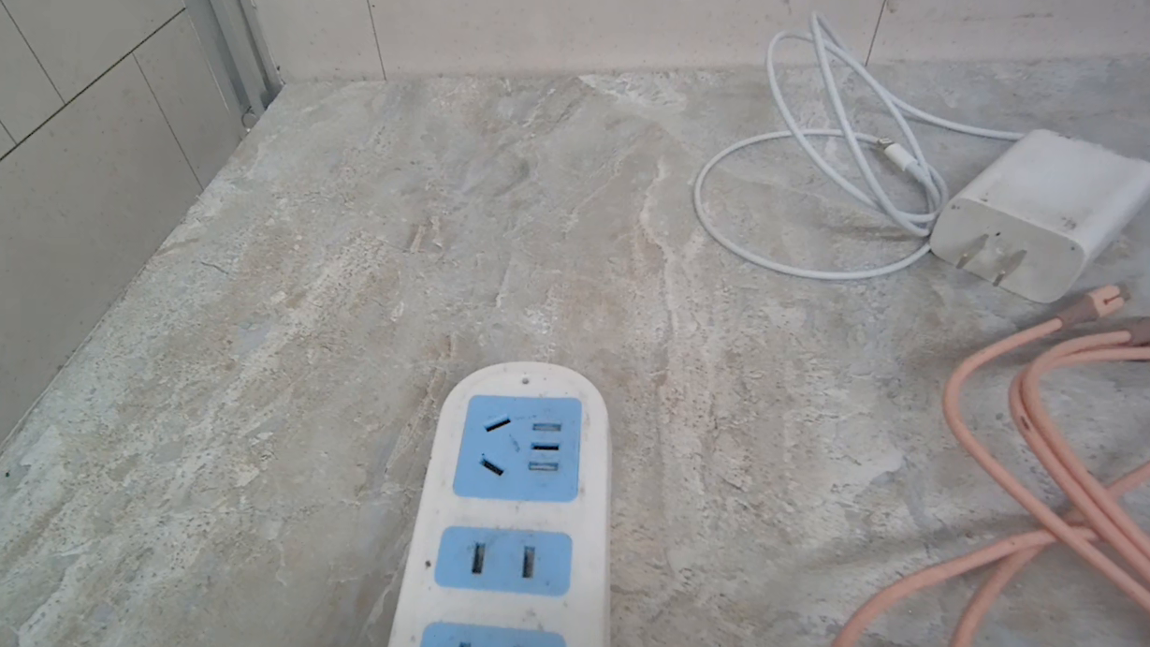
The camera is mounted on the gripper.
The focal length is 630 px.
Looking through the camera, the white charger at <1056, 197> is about 9 inches away.
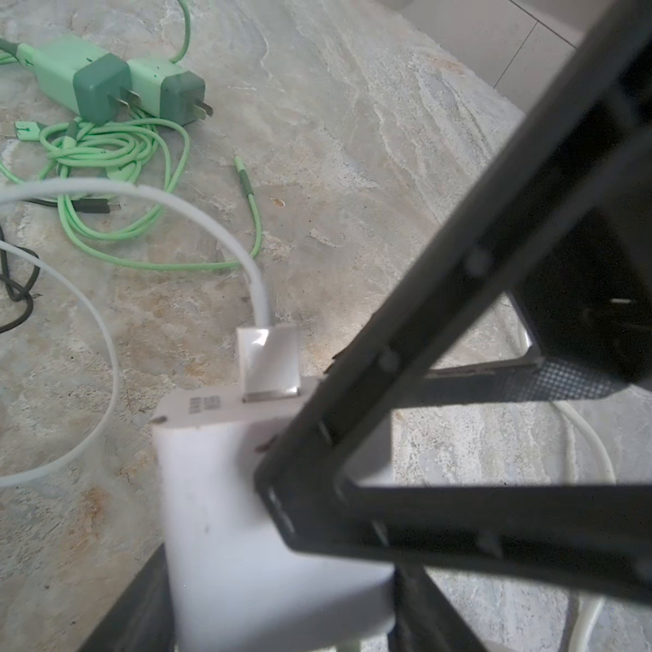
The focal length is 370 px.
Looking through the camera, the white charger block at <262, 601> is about 3 inches away.
